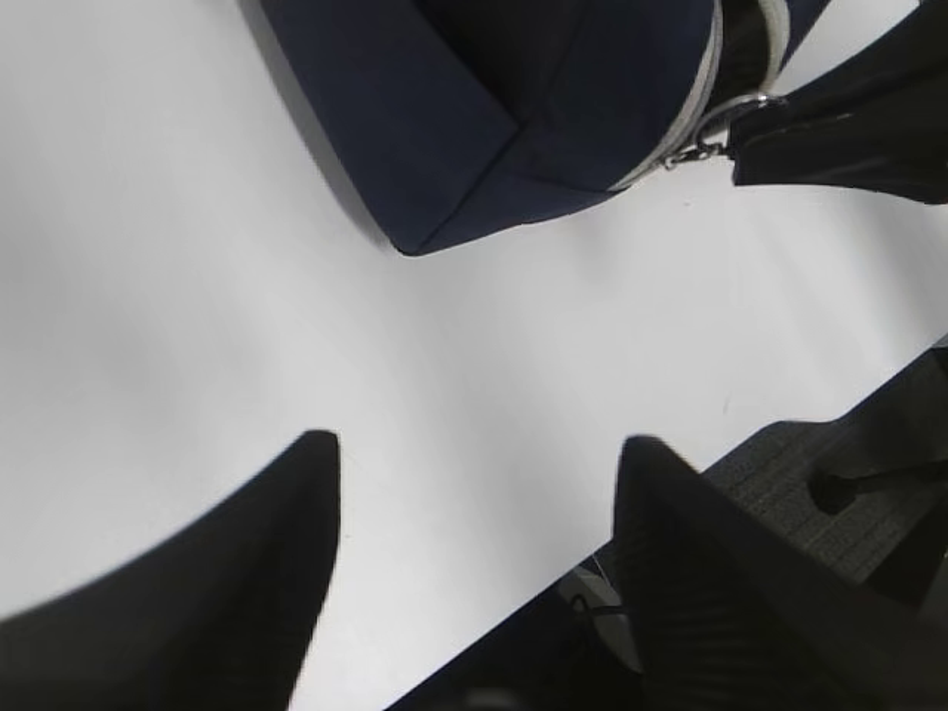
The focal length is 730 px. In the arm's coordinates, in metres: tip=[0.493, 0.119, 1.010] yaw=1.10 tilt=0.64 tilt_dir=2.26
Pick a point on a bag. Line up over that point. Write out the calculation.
Bag: at (479, 117)
Going straight down, the gripper lands at: (335, 497)
Error right in the image ≈ 0.028 m
Error up in the image ≈ 0.130 m
Image right, in the arm's axes = (cos(yaw), sin(yaw)) = (cos(1.10), sin(1.10)) = (0.454, 0.891)
Image up, in the arm's axes = (-sin(yaw), cos(yaw)) = (-0.891, 0.454)
Move = error right × image right + error up × image up = 0.028 × (0.454, 0.891) + 0.130 × (-0.891, 0.454) = (-0.103, 0.084) m
Target = tip + move = (0.493, 0.119) + (-0.103, 0.084) = (0.390, 0.203) m
Distance to move = √((-0.103)² + 0.084²) = 0.133 m
Lined up before the move (within 0.02 m)? 0.133 ≥ 0.02, so no
